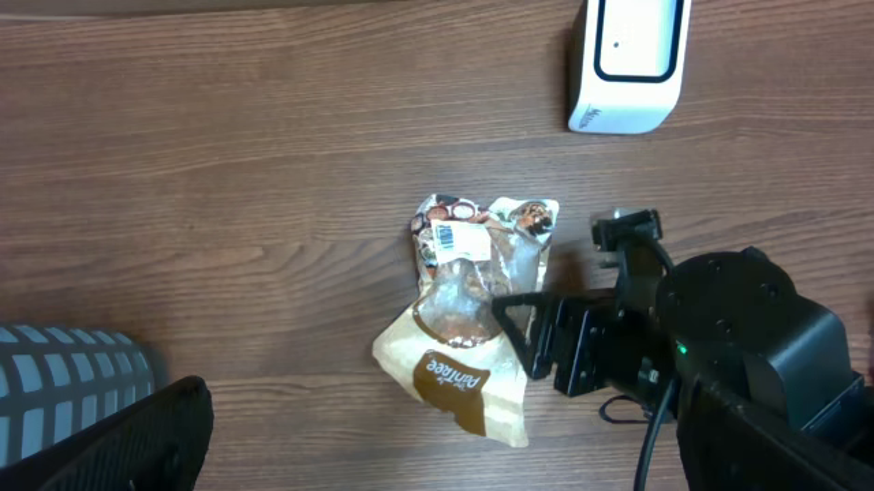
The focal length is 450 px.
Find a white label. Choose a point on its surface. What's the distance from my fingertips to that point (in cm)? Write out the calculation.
Where the fingertips would meet: at (434, 404), depth ≈ 9.5 cm
White label: at (462, 240), depth ≈ 39.2 cm
Ahead = object depth − fingertip depth = 39.2 − 9.5 = 29.7 cm
Right of the fingertips ≈ 2.1 cm
Down from the fingertips ≈ -4.0 cm
Total distance = √(ahead² + right² + down²) = √(29.7² + 2.1² + (-4.0)²) = 30.0 cm
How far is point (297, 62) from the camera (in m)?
0.456
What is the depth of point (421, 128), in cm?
44.5
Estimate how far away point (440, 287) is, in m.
0.389
